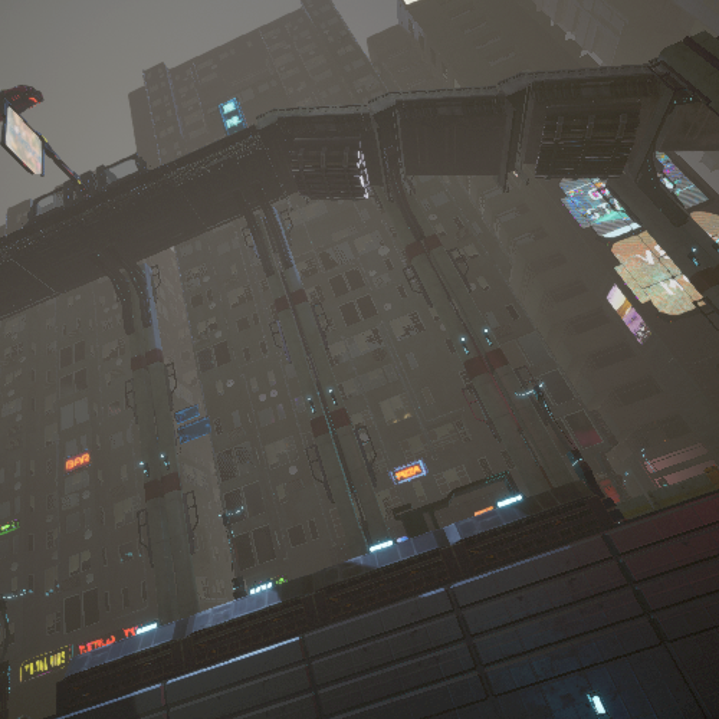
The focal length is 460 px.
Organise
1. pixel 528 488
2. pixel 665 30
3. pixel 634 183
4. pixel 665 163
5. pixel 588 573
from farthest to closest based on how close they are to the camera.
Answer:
pixel 665 30, pixel 665 163, pixel 634 183, pixel 528 488, pixel 588 573

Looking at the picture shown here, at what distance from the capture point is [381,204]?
32629mm

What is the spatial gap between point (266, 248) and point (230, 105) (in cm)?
1043

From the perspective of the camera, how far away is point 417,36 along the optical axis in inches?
2039

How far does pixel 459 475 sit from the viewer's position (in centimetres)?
3016

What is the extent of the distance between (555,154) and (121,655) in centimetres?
3249

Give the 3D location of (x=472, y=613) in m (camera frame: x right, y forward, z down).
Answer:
(4.08, 16.82, 9.32)

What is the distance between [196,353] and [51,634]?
22373mm

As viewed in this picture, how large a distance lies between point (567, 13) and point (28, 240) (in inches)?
3180

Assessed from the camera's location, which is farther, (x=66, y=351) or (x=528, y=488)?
(x=66, y=351)

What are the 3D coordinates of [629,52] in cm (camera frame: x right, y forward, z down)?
(3493, 6475, -3999)

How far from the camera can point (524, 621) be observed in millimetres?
16648

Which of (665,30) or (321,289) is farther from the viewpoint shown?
(665,30)

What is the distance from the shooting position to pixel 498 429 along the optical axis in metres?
24.2

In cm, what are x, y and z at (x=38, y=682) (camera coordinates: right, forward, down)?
(-2176, 2872, 2185)

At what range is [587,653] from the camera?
1579cm

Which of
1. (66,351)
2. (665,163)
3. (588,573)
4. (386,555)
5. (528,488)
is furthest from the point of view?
(66,351)

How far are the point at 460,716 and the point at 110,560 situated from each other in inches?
1046

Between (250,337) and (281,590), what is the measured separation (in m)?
22.7

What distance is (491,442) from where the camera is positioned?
30.6 m

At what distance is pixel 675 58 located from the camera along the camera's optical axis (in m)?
22.9

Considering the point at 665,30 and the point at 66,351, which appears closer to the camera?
the point at 66,351

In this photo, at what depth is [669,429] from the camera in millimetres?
31650
